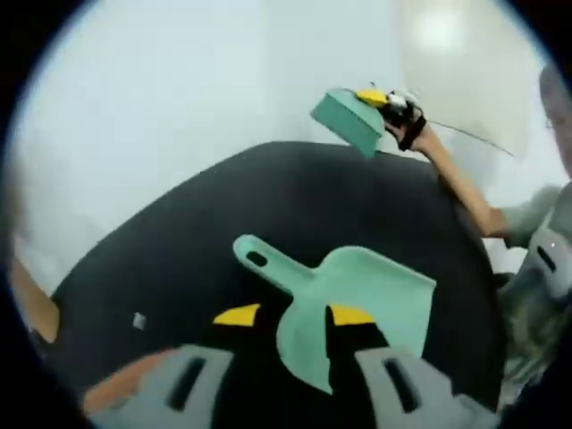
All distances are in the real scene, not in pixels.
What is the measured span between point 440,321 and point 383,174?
0.352 m

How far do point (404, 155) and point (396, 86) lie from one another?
0.249 meters

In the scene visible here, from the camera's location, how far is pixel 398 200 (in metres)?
0.301

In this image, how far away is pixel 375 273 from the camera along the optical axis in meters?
0.174

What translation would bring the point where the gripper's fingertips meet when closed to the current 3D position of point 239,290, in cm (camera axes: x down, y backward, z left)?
(2.3, -4.9, 5.4)

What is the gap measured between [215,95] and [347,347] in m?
0.621

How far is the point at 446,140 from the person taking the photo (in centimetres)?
46.5

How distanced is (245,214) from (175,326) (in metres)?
0.193

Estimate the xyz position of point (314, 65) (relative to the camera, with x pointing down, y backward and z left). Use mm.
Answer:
(-537, -506, -67)

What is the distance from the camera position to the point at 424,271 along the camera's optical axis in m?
0.172

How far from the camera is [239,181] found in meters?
0.394

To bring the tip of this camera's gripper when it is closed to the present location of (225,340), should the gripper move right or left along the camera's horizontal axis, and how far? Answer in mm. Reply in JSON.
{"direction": "left", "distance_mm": 29}

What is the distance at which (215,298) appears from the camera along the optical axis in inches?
6.47

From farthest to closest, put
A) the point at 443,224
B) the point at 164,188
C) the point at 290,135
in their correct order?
1. the point at 290,135
2. the point at 164,188
3. the point at 443,224

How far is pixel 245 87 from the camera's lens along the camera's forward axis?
1.739 feet

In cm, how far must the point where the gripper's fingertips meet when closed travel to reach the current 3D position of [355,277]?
8.1

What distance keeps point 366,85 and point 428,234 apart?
21.35 inches

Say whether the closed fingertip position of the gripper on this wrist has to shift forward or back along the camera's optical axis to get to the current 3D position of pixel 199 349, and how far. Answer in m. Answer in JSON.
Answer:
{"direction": "back", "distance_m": 0.069}

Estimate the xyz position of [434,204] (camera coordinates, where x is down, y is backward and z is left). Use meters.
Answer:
(-0.024, -0.287, -0.267)

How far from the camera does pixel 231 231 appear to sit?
25.3cm

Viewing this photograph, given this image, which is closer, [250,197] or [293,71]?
[250,197]

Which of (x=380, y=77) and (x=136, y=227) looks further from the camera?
(x=380, y=77)

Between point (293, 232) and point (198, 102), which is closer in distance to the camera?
point (293, 232)

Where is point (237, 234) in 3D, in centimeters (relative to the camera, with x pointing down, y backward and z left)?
(2.4, -24.7, 7.9)

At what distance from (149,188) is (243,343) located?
453 mm

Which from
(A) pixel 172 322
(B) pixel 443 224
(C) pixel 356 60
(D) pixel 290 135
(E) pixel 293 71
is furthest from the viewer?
(D) pixel 290 135

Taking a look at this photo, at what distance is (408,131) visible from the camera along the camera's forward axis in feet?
0.988
